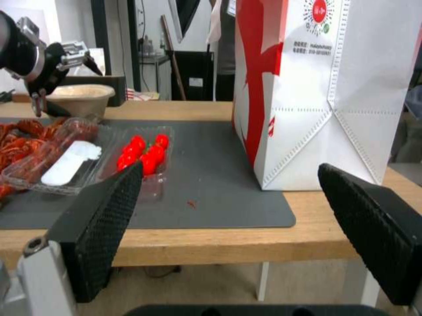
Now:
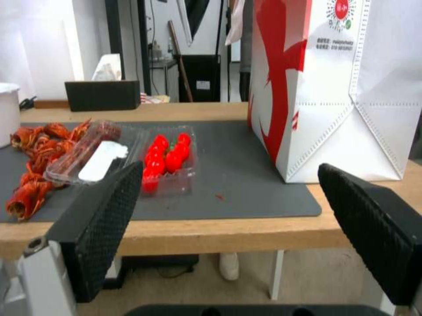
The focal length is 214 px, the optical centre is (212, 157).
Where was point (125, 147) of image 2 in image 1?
[99, 148]
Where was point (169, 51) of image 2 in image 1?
[161, 46]
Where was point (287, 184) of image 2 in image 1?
[264, 192]
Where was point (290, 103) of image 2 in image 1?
[267, 108]
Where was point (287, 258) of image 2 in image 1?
hidden
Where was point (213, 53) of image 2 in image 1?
[205, 50]
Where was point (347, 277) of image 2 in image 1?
[333, 278]
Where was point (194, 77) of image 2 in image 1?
[187, 74]
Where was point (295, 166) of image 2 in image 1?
[272, 173]
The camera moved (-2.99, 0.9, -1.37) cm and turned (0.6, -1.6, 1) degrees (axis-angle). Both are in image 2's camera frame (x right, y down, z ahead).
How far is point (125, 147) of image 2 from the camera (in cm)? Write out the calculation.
Same point in image 1: (99, 148)
Lens distortion: small
Corrected for the turn = (99, 148) rotated by (-0.6, 1.6, -1) degrees = (106, 152)
Parallax in x = 106 - 125 = -19 px
Pixels from centre = 106 - 212 = -106 px
Depth = (focal length * move right - pixels from centre * move ahead) / parallax = (214 * (-2.99) - (-106) * (-1.37)) / (-19) = (-639.86 - 145.22) / (-19) = -785.08 / (-19) = 41.3 cm
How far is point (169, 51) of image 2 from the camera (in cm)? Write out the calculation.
Same point in image 1: (161, 46)
Lens distortion: small, but non-square pixels can throw off triangulation
Depth ≈ 270.5 cm
